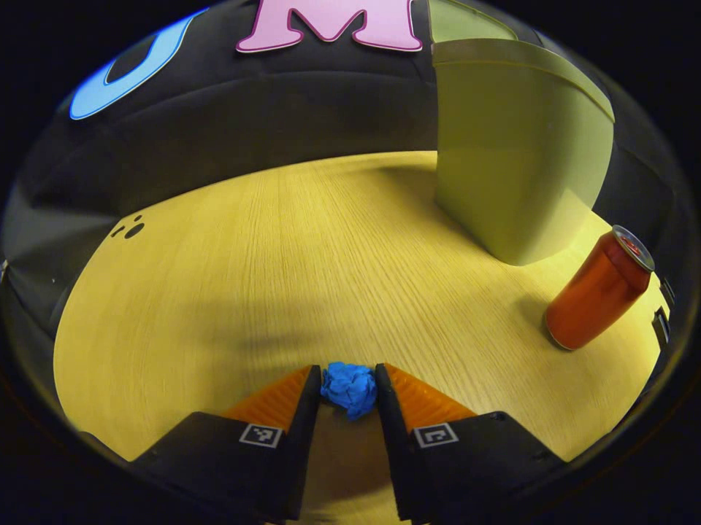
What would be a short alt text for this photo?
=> Gripper holding a crumpled blue wad
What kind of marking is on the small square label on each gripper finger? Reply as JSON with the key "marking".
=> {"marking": "black-and-white square code"}
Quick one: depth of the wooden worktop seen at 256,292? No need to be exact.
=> 20 centimeters
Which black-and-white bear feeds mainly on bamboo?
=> Giant panda
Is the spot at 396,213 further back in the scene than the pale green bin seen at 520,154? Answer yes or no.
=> yes
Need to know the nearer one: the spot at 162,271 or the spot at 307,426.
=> the spot at 307,426
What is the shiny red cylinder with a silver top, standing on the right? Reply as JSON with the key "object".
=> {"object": "drink can"}
